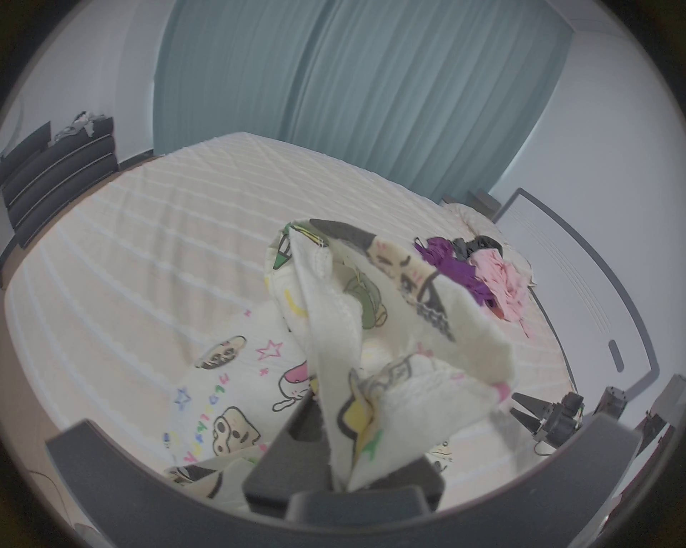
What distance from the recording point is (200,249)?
11.35 inches

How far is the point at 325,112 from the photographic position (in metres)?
1.027

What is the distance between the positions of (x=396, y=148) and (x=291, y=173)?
94.7 cm

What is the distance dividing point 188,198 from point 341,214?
0.420m

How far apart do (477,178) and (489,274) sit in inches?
53.43

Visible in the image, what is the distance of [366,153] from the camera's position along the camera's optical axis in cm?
121.0

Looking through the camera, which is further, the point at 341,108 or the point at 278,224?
the point at 341,108

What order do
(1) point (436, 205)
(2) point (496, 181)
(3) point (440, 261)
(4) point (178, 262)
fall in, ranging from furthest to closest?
(2) point (496, 181) > (1) point (436, 205) > (3) point (440, 261) > (4) point (178, 262)

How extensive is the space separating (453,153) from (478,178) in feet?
1.311

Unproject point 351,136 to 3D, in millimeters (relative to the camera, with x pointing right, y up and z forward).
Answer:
(67, 984, 1134)

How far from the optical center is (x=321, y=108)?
101.0 cm

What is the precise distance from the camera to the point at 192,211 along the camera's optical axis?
0.340 meters

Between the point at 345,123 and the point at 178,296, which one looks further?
the point at 345,123

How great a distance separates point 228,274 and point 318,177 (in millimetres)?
579

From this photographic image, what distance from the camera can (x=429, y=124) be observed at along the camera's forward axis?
39.59 inches

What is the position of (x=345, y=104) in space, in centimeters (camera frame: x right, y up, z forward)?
(2.5, 115.0, 98.1)

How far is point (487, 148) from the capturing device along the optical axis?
3.518 feet

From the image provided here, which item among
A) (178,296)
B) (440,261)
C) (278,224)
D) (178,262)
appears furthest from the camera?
(440,261)

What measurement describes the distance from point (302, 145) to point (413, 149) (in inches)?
32.36

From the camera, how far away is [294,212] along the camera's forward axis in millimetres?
464

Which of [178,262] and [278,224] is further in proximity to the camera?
[278,224]

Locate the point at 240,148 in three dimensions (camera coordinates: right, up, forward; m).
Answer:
(-0.470, 0.582, 0.694)

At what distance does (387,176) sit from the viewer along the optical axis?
1.310 m
